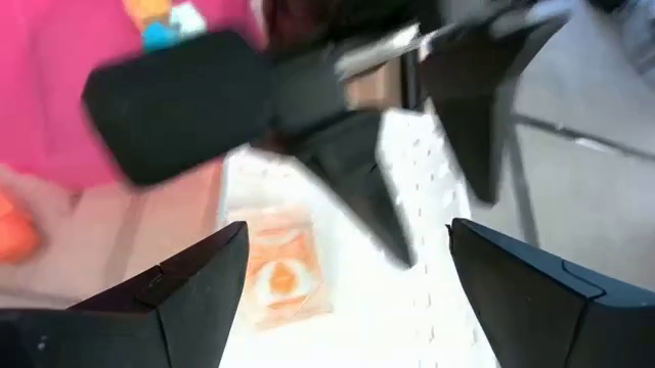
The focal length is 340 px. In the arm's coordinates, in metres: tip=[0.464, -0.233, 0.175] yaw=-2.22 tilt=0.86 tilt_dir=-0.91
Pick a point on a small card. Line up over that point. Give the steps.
Small card: pixel (278, 274)
Spot straight below the gripper: (275, 301)
Error right in the image ≈ 0.001 m
Error up in the image ≈ 0.021 m
Image right, in the arm's axes = (cos(yaw), sin(yaw)) = (cos(-2.22), sin(-2.22)) = (-0.605, -0.797)
Image up, in the arm's axes = (-sin(yaw), cos(yaw)) = (0.797, -0.605)
Move = error right × image right + error up × image up = 0.001 × (-0.605, -0.797) + 0.021 × (0.797, -0.605) = (0.016, -0.014) m
Goal = tip + move = (0.464, -0.233) + (0.016, -0.014) = (0.480, -0.247) m
Distance to move = √(0.016² + (-0.014)²) = 0.021 m
Lined up to begin with (within 0.02 m)? 0.021 ≥ 0.02, so no
